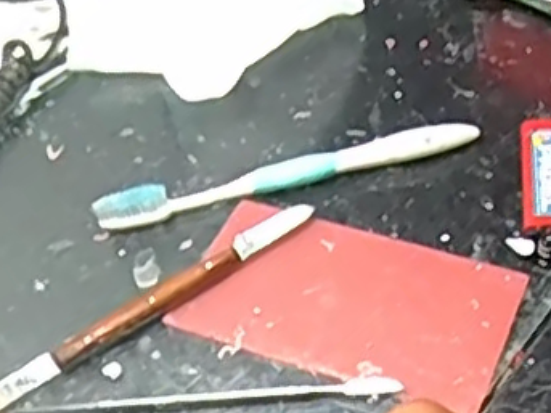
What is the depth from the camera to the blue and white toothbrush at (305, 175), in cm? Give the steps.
Opposite edges: (96, 217), (480, 131)
True span parallel to the image plane ≈ 19.2 cm
Apparent span = sqrt((480 - 96)^2 + (217 - 131)^2) = 394 px
Focal length ≈ 940 px
Distance from the camera = focal length * true span / apparent span = 940 * 19.2 / 394 = 45.8 cm
